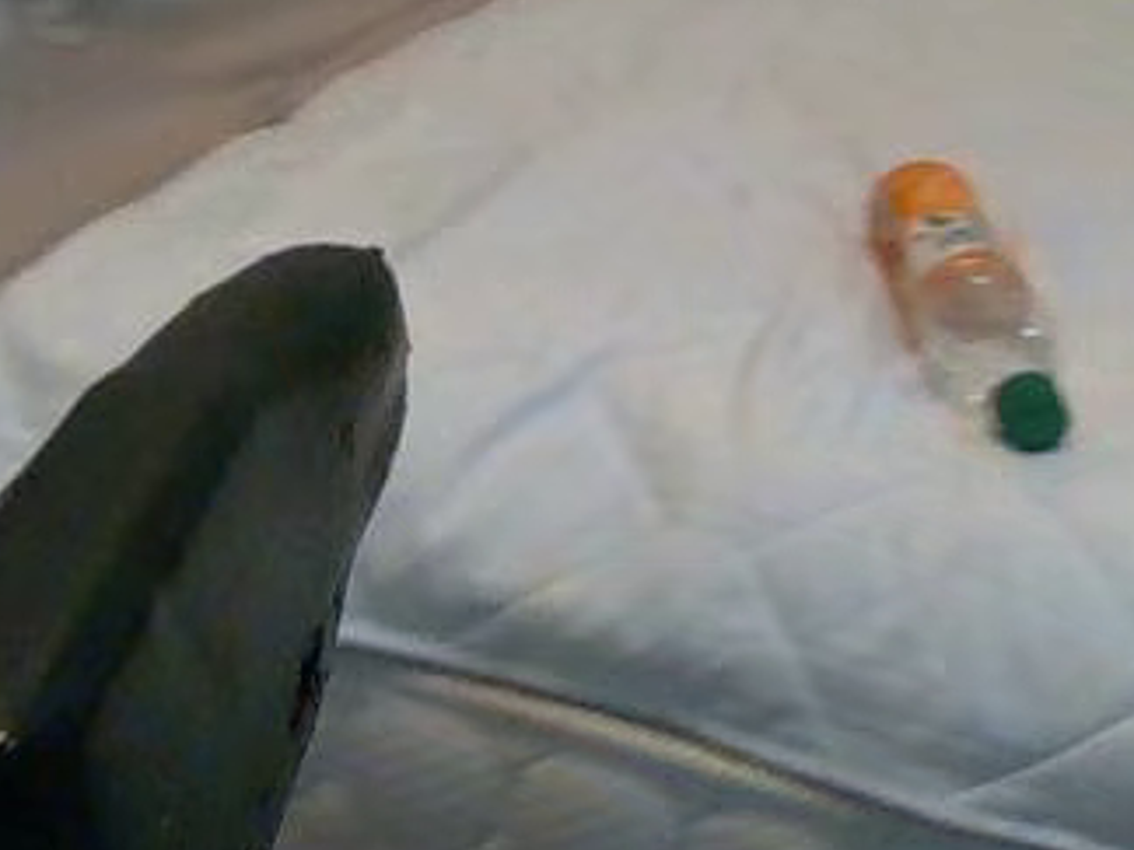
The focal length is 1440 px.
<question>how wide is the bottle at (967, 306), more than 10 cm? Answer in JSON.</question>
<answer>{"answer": false}</answer>
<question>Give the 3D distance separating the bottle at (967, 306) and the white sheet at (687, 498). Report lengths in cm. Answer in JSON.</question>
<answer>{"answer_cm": 15.9}</answer>
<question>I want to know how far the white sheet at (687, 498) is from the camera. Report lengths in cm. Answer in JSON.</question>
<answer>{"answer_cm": 54.5}</answer>
